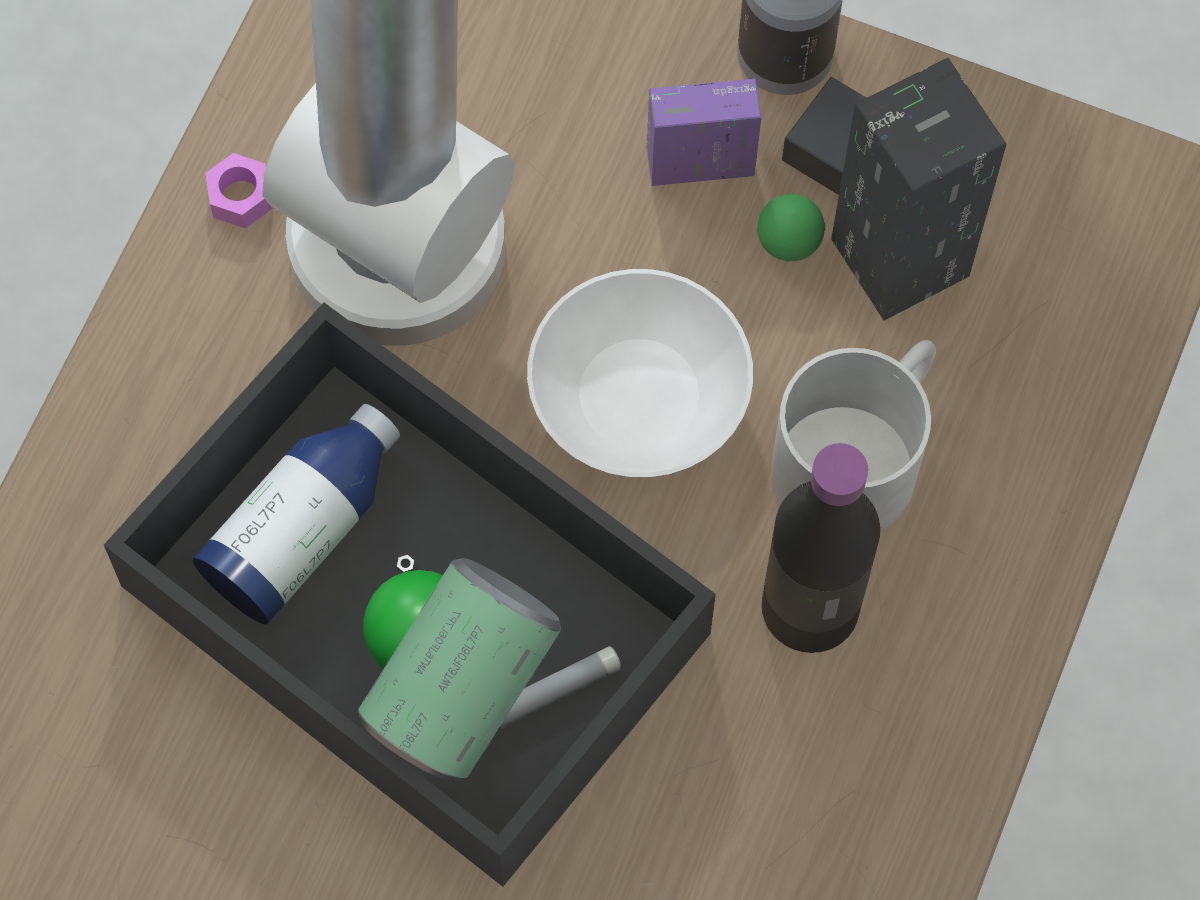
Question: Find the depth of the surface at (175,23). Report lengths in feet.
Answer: 9.9 ft

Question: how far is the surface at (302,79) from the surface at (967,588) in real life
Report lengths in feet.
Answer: 1.8 ft

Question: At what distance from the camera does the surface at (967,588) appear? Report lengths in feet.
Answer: 6.2 ft

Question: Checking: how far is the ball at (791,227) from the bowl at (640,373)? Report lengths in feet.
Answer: 0.4 ft

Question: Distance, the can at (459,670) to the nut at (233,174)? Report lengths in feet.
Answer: 1.4 ft

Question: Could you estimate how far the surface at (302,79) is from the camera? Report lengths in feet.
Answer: 6.6 ft

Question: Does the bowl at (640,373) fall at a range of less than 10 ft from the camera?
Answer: yes

